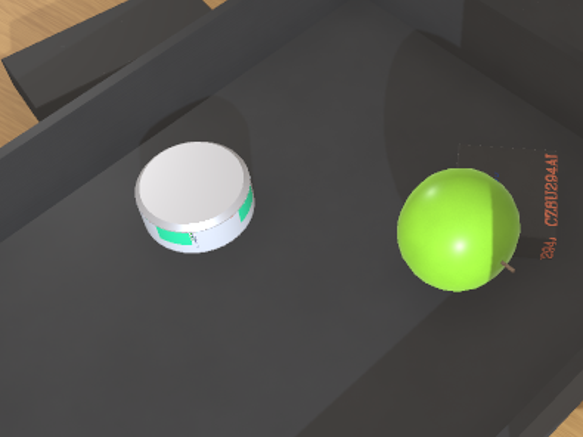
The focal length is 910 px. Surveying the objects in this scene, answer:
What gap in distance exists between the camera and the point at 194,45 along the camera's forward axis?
2.390 ft

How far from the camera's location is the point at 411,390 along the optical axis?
60.1 centimetres

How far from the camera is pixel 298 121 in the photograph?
75.2 cm

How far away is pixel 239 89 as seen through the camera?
2.559 ft

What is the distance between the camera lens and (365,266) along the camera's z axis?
66.3 cm

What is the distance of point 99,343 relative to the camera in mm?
647

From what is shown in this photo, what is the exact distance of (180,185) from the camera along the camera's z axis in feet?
2.227

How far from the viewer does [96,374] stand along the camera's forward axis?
632 millimetres

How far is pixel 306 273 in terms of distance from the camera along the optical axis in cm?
66.4

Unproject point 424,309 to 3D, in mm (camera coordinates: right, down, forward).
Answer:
(94, 64, 637)

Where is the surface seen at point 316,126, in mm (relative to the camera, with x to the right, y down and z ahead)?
(21, -75, 748)

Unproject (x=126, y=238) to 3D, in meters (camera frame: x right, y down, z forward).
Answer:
(-0.124, 0.015, 0.699)
